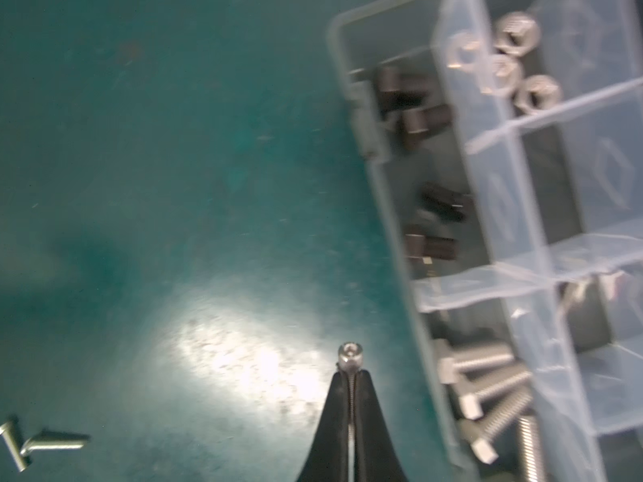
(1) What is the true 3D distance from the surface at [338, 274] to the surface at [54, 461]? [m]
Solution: 0.249
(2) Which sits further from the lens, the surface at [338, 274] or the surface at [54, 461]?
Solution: surface at [54, 461]
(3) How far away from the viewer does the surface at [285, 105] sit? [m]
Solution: 0.188
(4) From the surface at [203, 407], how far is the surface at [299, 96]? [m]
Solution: 0.218
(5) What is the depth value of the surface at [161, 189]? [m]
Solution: 0.203
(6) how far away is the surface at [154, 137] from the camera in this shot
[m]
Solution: 0.201
